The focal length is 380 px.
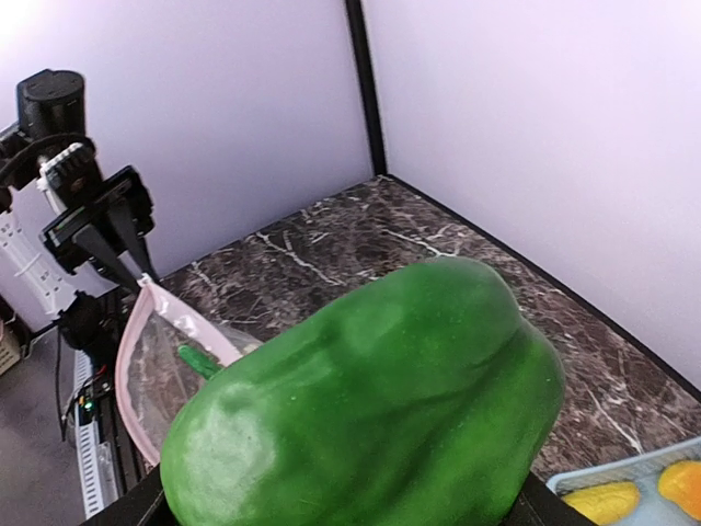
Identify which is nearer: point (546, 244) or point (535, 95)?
point (535, 95)

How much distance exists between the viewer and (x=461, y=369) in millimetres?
63

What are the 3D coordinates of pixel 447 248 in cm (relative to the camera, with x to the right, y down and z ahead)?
(20.1, -2.9, 68.7)

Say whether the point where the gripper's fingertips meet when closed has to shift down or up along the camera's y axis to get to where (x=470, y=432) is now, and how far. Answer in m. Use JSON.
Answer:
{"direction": "up", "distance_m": 0.021}

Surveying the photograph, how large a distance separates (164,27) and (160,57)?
59 mm

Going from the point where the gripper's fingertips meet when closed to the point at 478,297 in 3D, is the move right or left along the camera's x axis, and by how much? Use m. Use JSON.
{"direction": "right", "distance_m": 0.027}

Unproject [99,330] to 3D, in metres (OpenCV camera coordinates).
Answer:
(-0.428, 0.118, 0.566)

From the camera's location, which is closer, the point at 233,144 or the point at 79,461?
the point at 79,461

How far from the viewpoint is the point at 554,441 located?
381 mm

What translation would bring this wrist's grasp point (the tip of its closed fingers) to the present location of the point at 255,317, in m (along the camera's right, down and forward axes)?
(-0.147, 0.041, 0.545)

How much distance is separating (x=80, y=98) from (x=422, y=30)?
601 mm

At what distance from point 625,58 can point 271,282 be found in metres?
0.676

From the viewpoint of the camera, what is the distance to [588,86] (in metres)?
0.384

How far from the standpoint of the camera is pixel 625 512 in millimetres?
259

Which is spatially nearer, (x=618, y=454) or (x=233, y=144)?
(x=618, y=454)

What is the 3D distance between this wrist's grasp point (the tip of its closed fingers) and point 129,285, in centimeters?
23.2

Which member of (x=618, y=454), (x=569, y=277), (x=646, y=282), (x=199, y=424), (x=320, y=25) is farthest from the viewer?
(x=320, y=25)

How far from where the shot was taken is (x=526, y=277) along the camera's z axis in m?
0.592

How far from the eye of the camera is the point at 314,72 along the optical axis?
30.21 inches

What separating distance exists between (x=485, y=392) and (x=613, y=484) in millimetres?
415

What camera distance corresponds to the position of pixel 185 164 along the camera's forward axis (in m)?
0.725

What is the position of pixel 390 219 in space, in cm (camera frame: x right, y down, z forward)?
(10.6, -9.3, 78.3)

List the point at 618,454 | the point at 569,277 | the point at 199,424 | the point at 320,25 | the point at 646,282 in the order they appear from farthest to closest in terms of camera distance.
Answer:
the point at 320,25 > the point at 569,277 > the point at 646,282 > the point at 618,454 > the point at 199,424

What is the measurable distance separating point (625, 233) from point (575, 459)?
0.316 metres

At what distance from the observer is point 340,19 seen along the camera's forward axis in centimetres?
72.4

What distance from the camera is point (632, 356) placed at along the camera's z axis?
16.93 inches
